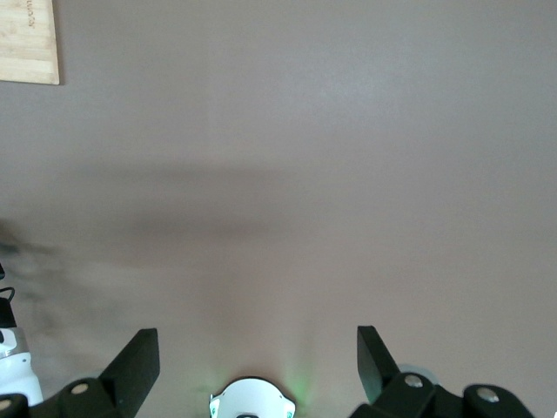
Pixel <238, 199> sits 630 mm from the camera.
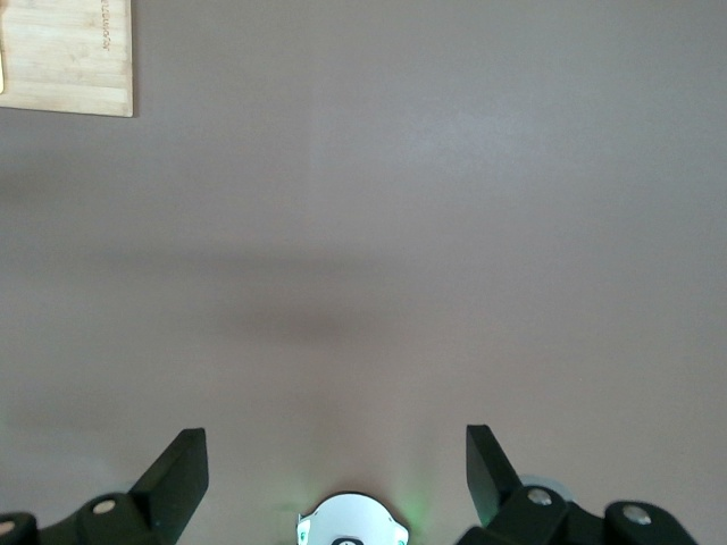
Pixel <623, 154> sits 603 mm from the camera.
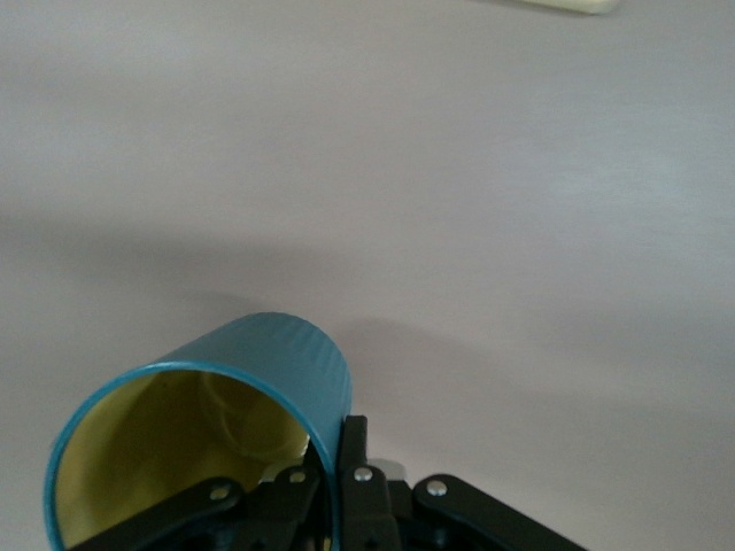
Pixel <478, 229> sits 274 mm from the camera.
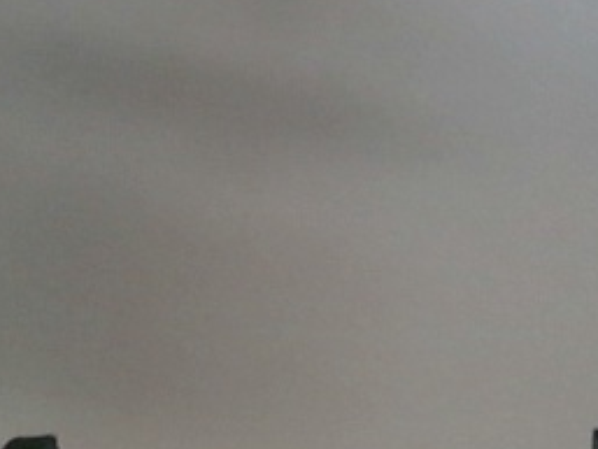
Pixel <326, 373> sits 556 mm from the camera.
